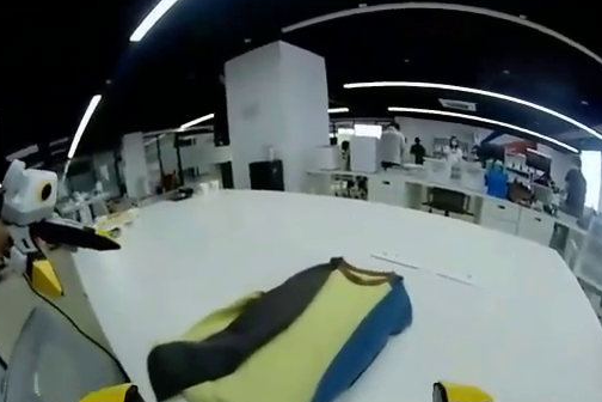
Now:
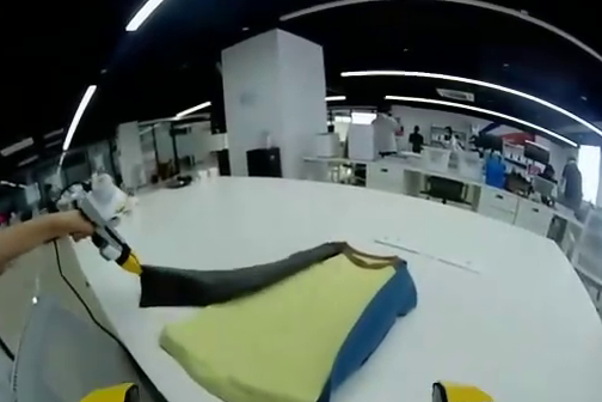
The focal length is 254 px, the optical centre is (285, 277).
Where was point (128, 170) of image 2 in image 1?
[132, 180]
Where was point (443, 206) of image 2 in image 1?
[444, 218]
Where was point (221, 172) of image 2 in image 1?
[224, 185]
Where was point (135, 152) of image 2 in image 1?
[140, 163]
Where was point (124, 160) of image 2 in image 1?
[129, 171]
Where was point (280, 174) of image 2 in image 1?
[282, 186]
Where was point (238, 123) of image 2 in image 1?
[241, 136]
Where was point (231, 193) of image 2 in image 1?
[231, 206]
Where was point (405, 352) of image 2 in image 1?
[397, 372]
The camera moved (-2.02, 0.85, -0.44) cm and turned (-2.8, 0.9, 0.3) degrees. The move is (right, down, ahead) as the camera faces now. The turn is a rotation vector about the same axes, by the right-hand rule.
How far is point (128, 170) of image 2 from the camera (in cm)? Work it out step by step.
Match in image 1: (132, 180)
Lens distortion: too large to triangulate
Depth ~ 520.7 cm
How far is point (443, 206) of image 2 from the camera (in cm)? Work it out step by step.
Match in image 1: (444, 218)
Lens distortion: too large to triangulate
Depth ~ 89.7 cm
